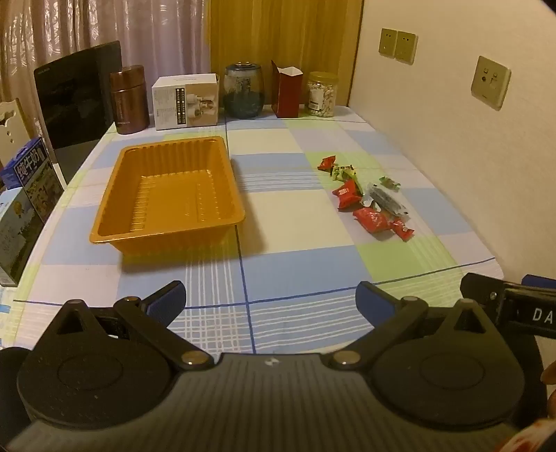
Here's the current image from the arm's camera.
the brown flask at (128, 99) to the wall at (468, 146) depth separation = 187 millimeters.
further back: the empty orange plastic tray at (166, 236) or the white box at (185, 101) = The white box.
the red carton at (286, 90) rearward offset from pixel (107, 215) = 367 millimeters.
pixel (63, 202) vs pixel (340, 67) nearer = Pixel (63, 202).
pixel (153, 282) depth value = 320 millimeters.
relative depth pixel (376, 119) wrt pixel (278, 182) = 247 millimeters.
real distance the empty orange plastic tray at (166, 236) to the white box at (185, 101) = 485 millimeters.
